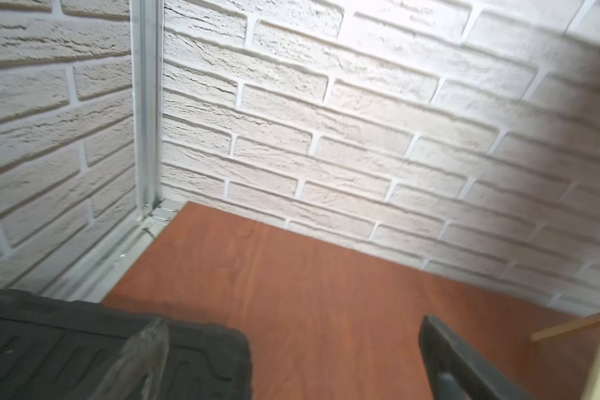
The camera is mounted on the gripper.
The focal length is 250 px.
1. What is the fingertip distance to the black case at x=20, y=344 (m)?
around 0.269 m
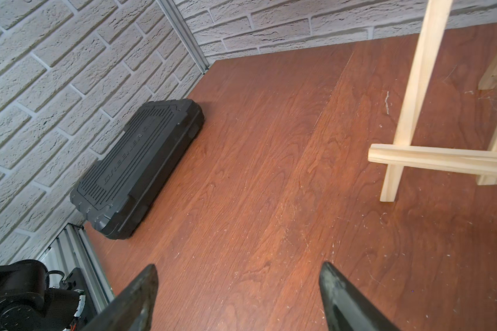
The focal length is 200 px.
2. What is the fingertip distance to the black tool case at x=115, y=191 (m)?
around 0.446 m
